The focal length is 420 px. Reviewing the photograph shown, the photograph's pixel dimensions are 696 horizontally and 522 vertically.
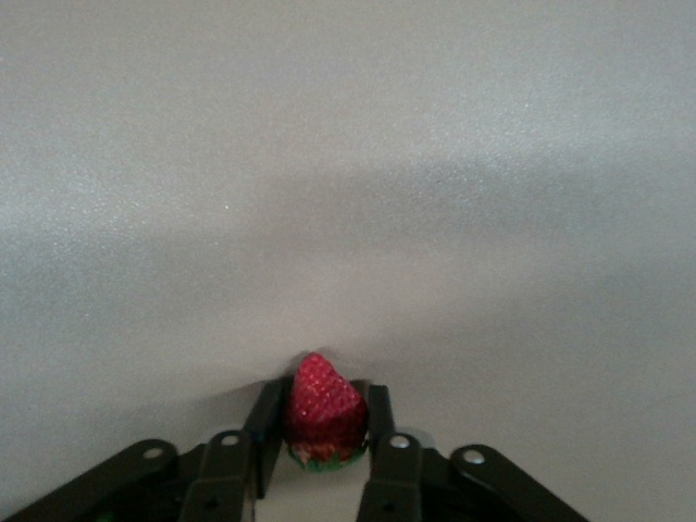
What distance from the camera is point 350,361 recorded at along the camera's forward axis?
0.160 meters

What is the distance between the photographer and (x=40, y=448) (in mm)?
149

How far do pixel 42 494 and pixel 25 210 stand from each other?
10.2cm

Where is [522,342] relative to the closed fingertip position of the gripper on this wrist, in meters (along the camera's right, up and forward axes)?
(0.079, 0.032, 0.004)

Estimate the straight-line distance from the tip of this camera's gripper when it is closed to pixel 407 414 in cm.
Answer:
3.3

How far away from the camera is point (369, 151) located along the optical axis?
15.0 cm

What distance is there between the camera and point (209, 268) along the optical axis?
14.8 cm

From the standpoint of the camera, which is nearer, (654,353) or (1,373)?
(1,373)

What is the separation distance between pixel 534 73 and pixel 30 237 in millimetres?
186

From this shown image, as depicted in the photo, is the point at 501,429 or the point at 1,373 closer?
the point at 1,373

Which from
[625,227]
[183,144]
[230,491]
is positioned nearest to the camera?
[230,491]

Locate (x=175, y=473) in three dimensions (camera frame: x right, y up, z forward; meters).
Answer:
(-0.046, -0.055, 0.110)

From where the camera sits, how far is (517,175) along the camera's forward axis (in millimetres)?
159

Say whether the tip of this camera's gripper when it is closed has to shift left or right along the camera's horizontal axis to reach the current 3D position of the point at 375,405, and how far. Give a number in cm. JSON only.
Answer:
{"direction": "right", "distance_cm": 1.9}

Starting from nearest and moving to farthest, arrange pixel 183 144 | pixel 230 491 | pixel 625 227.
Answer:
pixel 230 491, pixel 183 144, pixel 625 227

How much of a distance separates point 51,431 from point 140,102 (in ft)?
0.391

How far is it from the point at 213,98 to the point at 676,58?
0.174 meters

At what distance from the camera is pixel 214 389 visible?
15.4cm

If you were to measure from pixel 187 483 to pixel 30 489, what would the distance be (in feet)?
0.296

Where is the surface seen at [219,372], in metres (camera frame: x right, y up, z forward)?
(-0.048, -0.039, 0.154)

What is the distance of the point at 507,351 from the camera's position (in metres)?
0.168

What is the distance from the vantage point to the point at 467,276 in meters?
0.161

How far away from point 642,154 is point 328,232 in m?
0.127

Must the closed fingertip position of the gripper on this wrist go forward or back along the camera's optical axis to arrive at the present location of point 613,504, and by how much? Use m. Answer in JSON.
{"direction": "forward", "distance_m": 0.020}

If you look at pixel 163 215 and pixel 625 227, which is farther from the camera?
pixel 625 227

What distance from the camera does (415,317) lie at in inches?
6.32

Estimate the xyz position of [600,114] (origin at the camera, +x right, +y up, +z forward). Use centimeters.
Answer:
(9.5, 5.8, 16.0)
